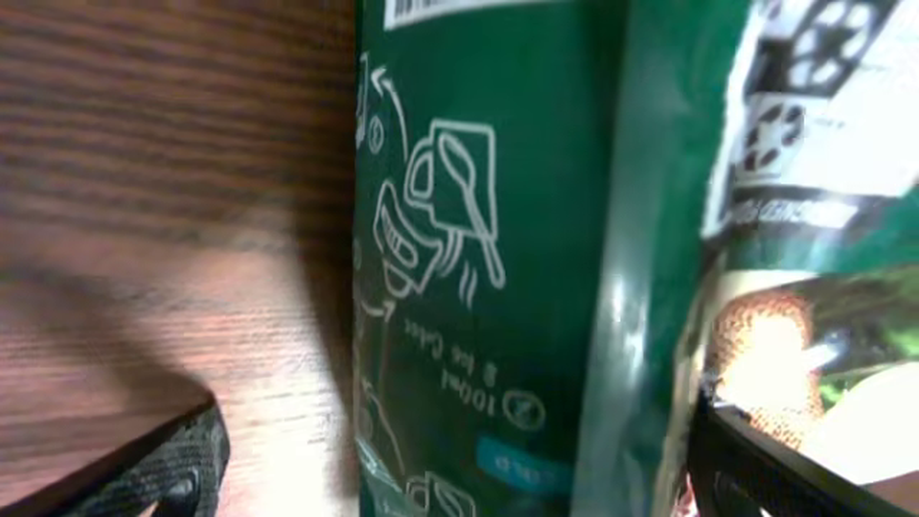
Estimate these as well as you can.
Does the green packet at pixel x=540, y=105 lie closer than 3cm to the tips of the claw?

no

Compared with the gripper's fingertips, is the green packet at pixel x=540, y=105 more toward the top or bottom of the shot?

top

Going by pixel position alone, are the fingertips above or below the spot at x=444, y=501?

above

